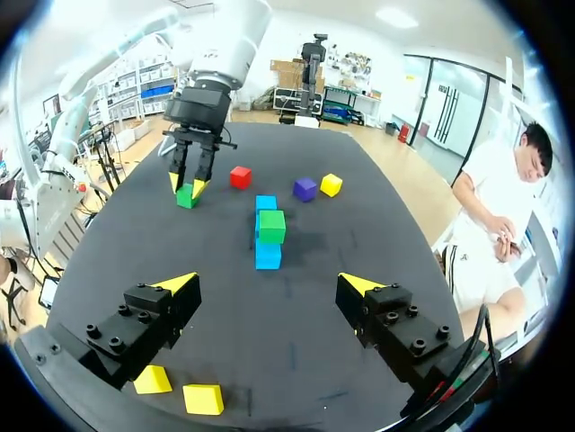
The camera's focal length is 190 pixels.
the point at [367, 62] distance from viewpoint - 125.2in
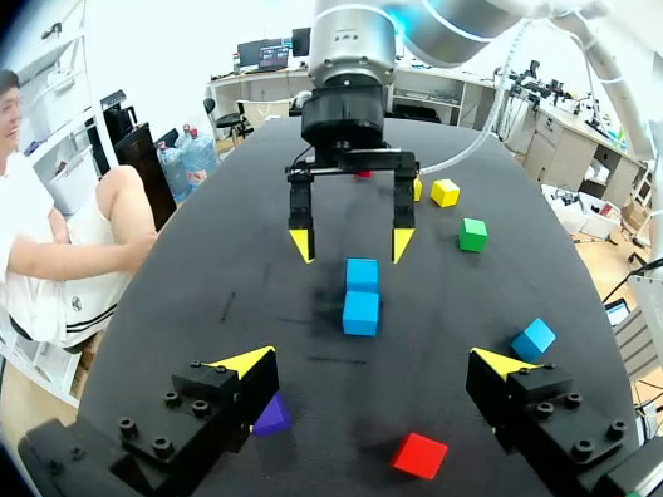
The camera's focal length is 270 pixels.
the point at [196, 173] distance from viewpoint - 70.5in
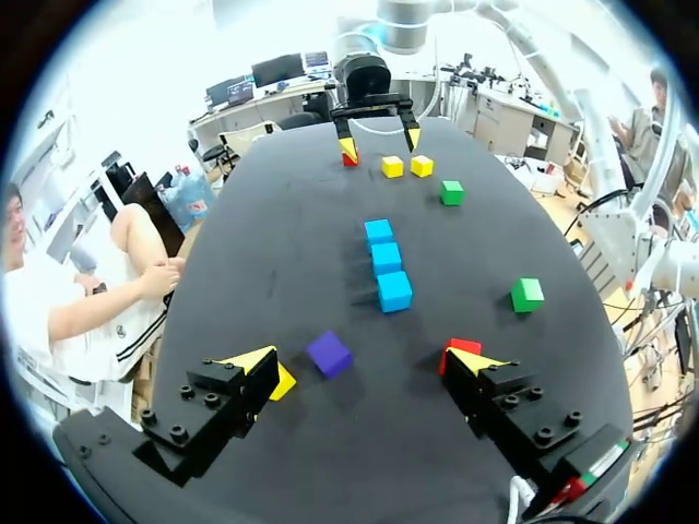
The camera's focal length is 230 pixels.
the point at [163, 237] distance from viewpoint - 51.3in
